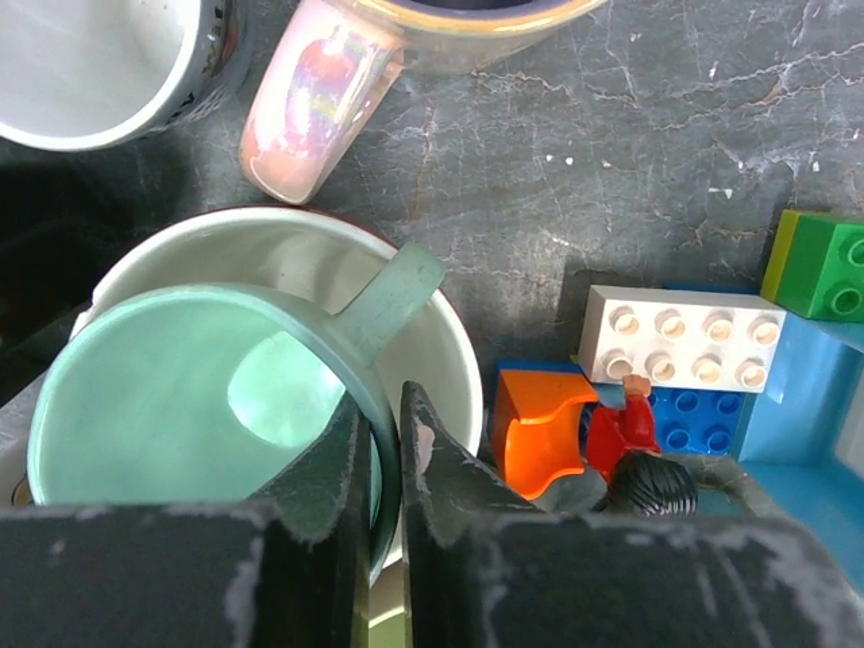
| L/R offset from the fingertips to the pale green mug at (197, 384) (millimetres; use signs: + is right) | -56 |
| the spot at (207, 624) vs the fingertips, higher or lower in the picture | lower |
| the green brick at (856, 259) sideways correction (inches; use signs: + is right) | 5.8 |
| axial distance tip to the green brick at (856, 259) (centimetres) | 4.9 |
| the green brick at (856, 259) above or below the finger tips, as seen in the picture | above |
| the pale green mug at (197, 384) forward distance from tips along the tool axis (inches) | 0.6 |
